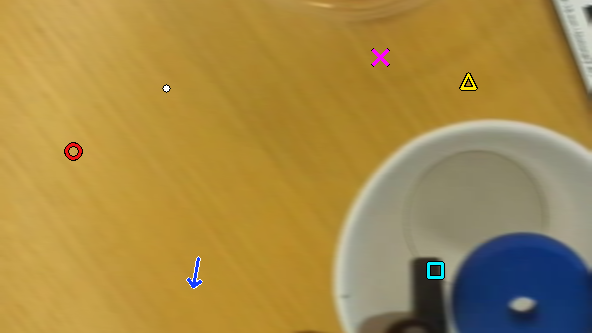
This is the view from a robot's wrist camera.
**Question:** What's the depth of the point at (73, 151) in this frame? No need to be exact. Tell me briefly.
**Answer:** Roughly 31 cm from the viewpoint.

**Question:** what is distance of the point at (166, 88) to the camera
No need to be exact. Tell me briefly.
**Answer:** Looks like 30 cm.

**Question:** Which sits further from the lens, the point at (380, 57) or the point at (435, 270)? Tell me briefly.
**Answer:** That's the point at (380, 57).

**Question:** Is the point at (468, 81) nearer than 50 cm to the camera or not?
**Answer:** yep

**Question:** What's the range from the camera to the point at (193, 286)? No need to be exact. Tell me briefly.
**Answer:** The depth is 30 cm.

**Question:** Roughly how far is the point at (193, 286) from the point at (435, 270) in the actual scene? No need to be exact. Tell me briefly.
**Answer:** About 18 cm.

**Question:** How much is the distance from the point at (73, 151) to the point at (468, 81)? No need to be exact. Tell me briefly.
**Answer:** Roughly 18 cm in a straight line.

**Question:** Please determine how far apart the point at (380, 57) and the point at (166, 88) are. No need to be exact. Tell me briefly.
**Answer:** I get 9 cm.

